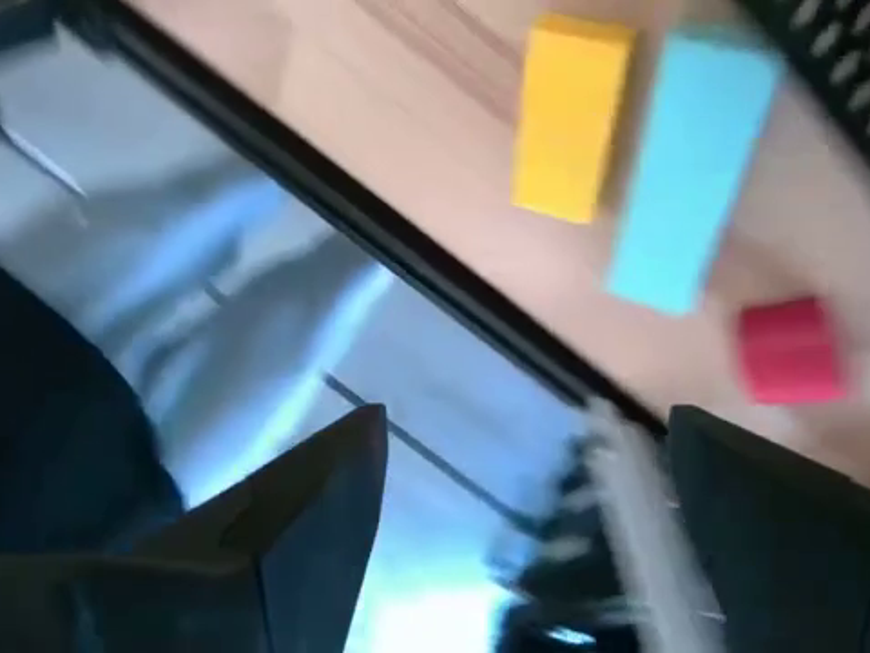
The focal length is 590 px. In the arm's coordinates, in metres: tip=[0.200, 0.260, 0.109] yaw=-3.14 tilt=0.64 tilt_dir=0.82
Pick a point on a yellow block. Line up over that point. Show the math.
Yellow block: at (575, 118)
Spot straight below the gripper: (674, 159)
Error right in the picture ≈ -0.031 m
Error up in the picture ≈ 0.006 m
Picture right, in the arm's axes = (cos(yaw), sin(yaw)) = (cos(-3.14), sin(-3.14)) = (-1.000, -0.002)
Picture up, in the arm's axes = (-sin(yaw), cos(yaw)) = (0.002, -1.000)
Move = error right × picture right + error up × picture up = -0.031 × (-1.000, -0.002) + 0.006 × (0.002, -1.000) = (0.031, -0.006) m
Goal = tip + move = (0.200, 0.260) + (0.031, -0.006) = (0.231, 0.254) m
Length of the move = √(0.031² + (-0.006)²) = 0.032 m
Lined up before the move (within 0.02 m)? 0.032 ≥ 0.02, so no
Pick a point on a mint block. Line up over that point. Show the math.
Mint block: at (687, 173)
Spot straight below the gripper: (674, 159)
Error right in the picture ≈ 0.005 m
Error up in the picture ≈ -0.003 m
Picture right, in the arm's axes = (cos(yaw), sin(yaw)) = (cos(-3.14), sin(-3.14)) = (-1.000, -0.002)
Picture up, in the arm's axes = (-sin(yaw), cos(yaw)) = (0.002, -1.000)
Move = error right × picture right + error up × picture up = 0.005 × (-1.000, -0.002) + (-0.003) × (0.002, -1.000) = (-0.005, 0.003) m
Goal = tip + move = (0.200, 0.260) + (-0.005, 0.003) = (0.195, 0.263) m
Length of the move = √((-0.005)² + 0.003²) = 0.006 m
Lined up before the move (within 0.02 m)? 0.006 < 0.02, so yes
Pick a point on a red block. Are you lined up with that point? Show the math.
Red block: at (791, 349)
Spot straight below the gripper: (674, 159)
Error right in the picture ≈ 0.054 m
Error up in the picture ≈ -0.052 m
Picture right, in the arm's axes = (cos(yaw), sin(yaw)) = (cos(-3.14), sin(-3.14)) = (-1.000, -0.002)
Picture up, in the arm's axes = (-sin(yaw), cos(yaw)) = (0.002, -1.000)
Move = error right × picture right + error up × picture up = 0.054 × (-1.000, -0.002) + (-0.052) × (0.002, -1.000) = (-0.054, 0.052) m
Goal = tip + move = (0.200, 0.260) + (-0.054, 0.052) = (0.146, 0.312) m
Length of the move = √((-0.054)² + 0.052²) = 0.075 m
Lined up (within 0.02 m)? 0.075 ≥ 0.02, so no
